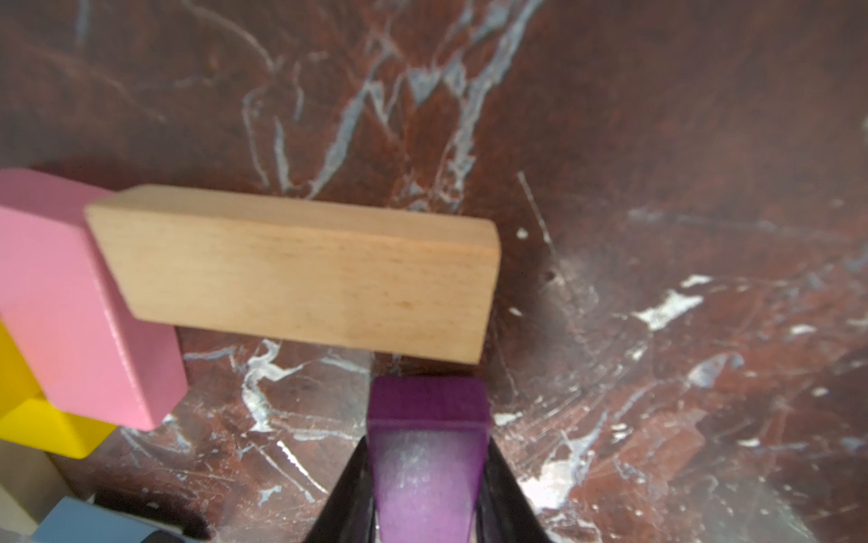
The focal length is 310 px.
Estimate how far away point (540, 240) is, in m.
0.065
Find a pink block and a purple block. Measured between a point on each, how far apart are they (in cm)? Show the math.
Pink block: pixel (104, 360), depth ≈ 7.7 cm
Purple block: pixel (429, 417), depth ≈ 7.3 cm
Gap across the image ≈ 8.3 cm
Depth gap = 7.7 − 7.3 = 0.4 cm
Total distance = √(gap across the image² + depth gap²) = √(8.3² + 0.4²) = 8.3 cm
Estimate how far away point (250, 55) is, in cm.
5.4
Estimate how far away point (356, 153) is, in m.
0.060
